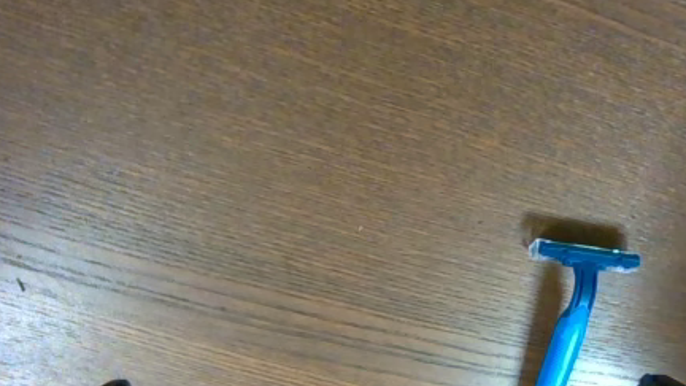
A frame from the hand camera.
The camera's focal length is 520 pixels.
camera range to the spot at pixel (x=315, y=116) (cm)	20.3
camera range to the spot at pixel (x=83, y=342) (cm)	24.3
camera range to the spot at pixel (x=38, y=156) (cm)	22.0
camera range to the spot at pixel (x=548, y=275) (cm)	20.8
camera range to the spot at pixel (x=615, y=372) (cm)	21.7
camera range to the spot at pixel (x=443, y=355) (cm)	22.4
